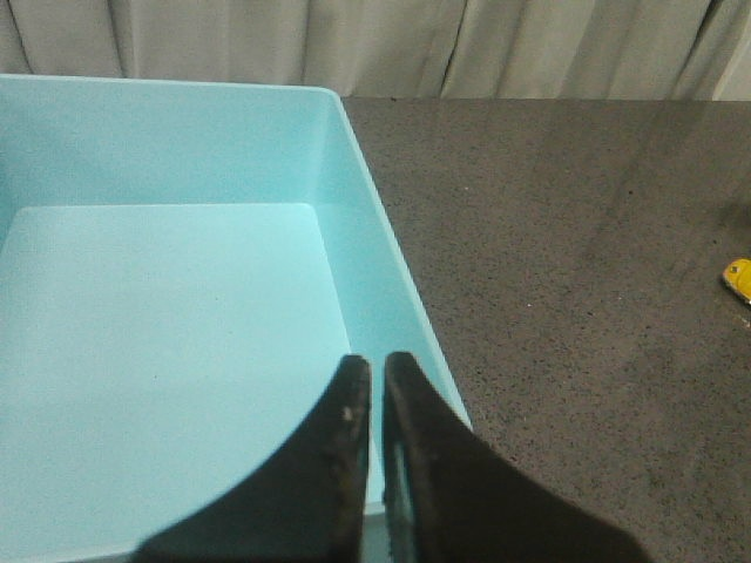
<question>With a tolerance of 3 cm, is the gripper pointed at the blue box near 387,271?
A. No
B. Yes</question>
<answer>A.</answer>
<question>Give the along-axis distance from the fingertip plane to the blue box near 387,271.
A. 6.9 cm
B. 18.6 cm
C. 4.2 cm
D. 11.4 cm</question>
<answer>B.</answer>
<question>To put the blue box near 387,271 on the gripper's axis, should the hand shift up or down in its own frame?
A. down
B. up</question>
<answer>A.</answer>
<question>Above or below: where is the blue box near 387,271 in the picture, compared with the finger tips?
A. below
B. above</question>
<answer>B.</answer>
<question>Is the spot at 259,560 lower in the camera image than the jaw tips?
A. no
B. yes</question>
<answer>B.</answer>
